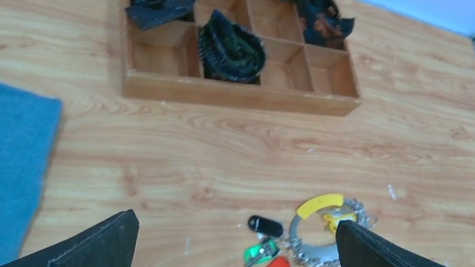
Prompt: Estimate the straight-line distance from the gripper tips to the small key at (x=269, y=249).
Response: 0.292 m

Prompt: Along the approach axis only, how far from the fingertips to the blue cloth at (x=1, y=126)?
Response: 0.171 m

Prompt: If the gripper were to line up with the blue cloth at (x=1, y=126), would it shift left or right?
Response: left

